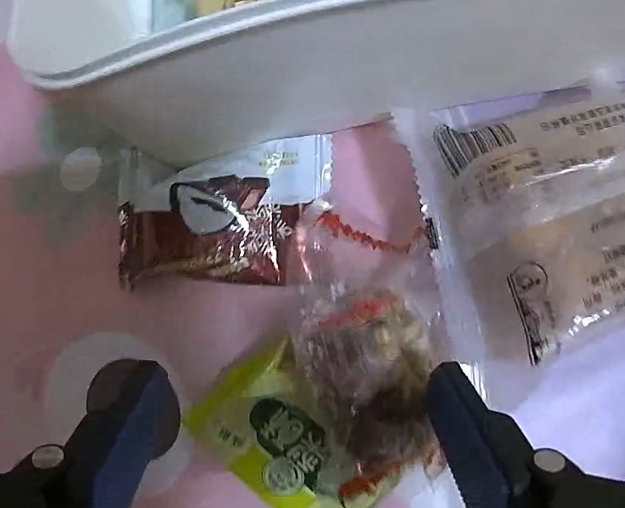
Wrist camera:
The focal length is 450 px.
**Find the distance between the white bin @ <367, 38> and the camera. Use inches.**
roughly 4.1in

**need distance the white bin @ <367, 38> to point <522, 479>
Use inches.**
roughly 4.1in

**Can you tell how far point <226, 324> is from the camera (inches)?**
roughly 6.3in

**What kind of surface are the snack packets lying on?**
They are lying on a mostly pink surface with pale round spots.

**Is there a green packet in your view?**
Yes, there is.

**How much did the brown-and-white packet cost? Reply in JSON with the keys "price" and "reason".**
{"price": null, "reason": "I can't tell what the packet cost from the photo."}

